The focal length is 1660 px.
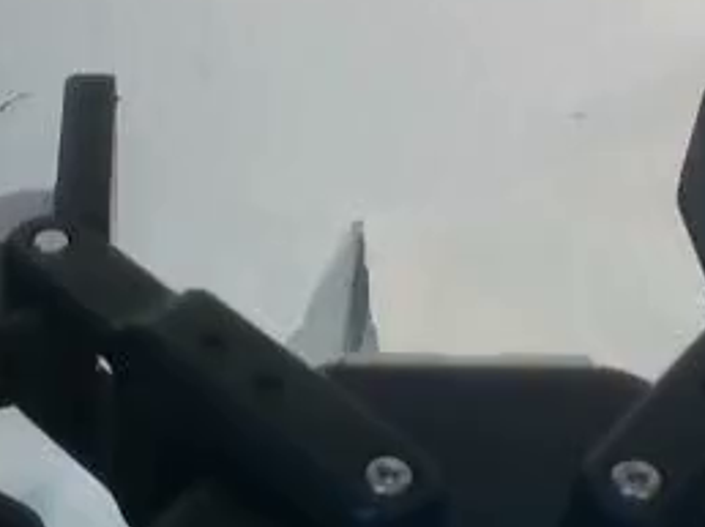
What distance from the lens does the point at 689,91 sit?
67.2 centimetres

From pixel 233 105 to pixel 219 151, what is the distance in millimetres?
24

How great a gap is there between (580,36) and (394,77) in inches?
2.84

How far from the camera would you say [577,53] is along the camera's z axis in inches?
25.93

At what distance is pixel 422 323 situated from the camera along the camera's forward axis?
752 millimetres

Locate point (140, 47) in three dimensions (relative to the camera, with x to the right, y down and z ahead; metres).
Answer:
(-0.083, -0.085, 0.649)

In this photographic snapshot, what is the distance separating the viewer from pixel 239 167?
2.268 feet

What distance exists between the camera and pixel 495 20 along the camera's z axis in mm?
647

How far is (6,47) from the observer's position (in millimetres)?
648

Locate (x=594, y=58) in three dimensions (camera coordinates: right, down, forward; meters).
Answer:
(0.093, -0.079, 0.660)

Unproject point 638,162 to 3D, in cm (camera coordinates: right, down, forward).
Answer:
(11.6, -4.1, 69.6)

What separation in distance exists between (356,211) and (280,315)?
6.9 centimetres

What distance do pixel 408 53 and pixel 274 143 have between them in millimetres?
68

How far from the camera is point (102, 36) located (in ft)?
2.12

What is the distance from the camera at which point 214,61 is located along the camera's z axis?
25.80 inches

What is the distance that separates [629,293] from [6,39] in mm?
293

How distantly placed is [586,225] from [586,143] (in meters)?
0.04

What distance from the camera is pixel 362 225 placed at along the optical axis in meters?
0.71
